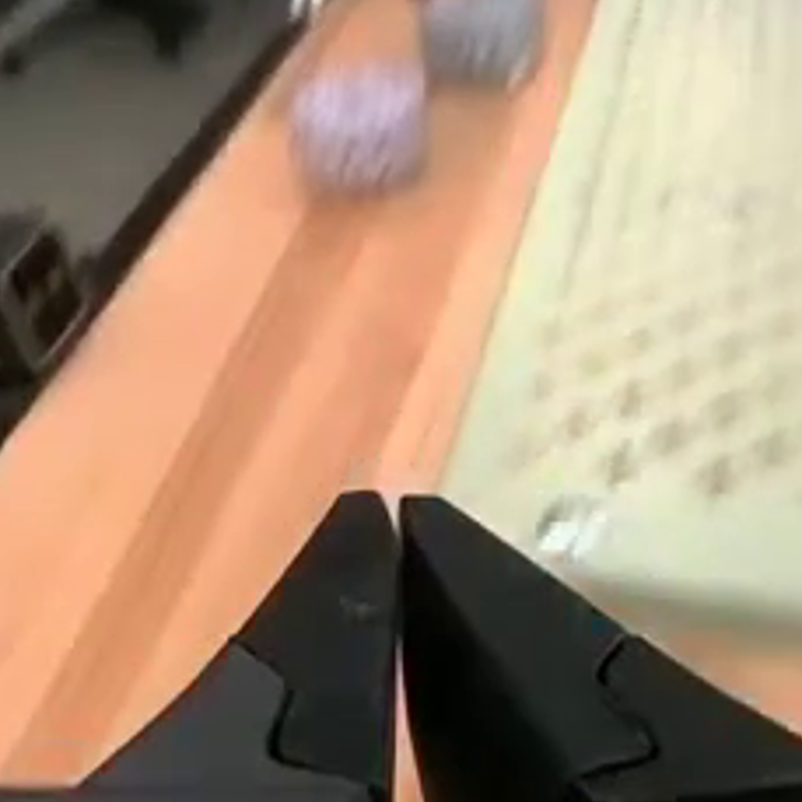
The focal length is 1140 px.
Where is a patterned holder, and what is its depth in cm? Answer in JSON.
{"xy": [362, 106], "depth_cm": 48.9}
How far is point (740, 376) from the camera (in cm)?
19.6
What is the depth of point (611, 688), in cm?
6.8
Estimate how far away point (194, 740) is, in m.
0.062
